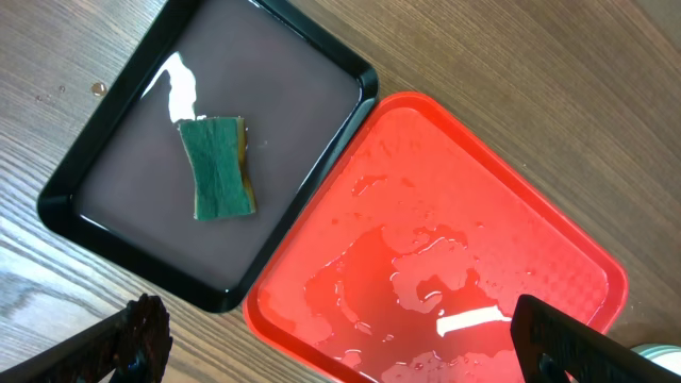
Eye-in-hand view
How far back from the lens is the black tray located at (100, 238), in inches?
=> 12.2 inches
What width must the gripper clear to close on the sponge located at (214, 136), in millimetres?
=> 45 millimetres
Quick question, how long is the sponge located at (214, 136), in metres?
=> 0.088 metres
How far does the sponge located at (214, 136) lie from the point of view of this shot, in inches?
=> 12.0 inches
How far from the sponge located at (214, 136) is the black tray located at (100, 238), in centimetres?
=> 14.0 centimetres
